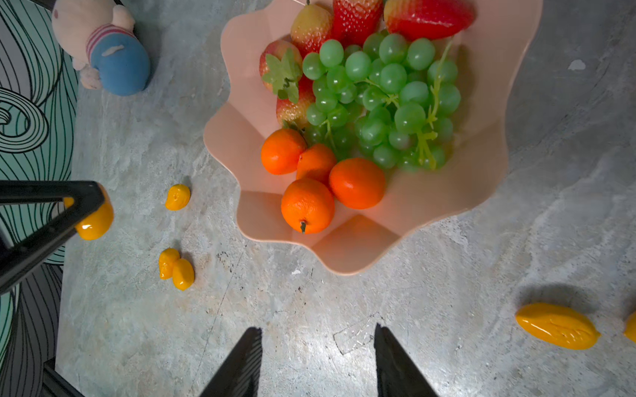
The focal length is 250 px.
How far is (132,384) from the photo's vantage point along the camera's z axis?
0.392 m

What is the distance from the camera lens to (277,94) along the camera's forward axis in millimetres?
218

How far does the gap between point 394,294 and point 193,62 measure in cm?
38.9

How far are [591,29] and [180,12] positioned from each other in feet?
1.569

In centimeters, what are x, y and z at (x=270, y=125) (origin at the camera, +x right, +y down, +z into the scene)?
(-4.9, -7.1, 26.0)

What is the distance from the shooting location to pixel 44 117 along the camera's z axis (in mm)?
531

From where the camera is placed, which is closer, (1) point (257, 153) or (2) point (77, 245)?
(1) point (257, 153)

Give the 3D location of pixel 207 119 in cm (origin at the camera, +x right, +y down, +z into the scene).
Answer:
(-15.2, -10.2, 34.3)

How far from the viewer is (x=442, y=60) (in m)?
0.151

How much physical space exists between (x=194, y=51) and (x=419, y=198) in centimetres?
37.1

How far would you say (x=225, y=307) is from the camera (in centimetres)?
31.0

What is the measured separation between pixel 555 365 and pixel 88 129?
2.462 feet

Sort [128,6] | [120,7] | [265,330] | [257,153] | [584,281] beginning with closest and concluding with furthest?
[584,281] → [257,153] → [265,330] → [120,7] → [128,6]

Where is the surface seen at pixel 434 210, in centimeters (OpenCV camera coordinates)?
(7.4, 0.7, 16.1)

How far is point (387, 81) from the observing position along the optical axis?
16.9 centimetres

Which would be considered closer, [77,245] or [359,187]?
[359,187]

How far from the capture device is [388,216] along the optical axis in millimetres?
186

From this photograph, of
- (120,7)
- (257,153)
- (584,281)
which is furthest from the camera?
(120,7)

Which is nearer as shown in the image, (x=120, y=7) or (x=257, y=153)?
(x=257, y=153)

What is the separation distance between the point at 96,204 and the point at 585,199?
32.6cm

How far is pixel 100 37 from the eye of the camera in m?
0.358

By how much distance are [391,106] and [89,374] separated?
0.652m

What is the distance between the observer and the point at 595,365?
162 millimetres
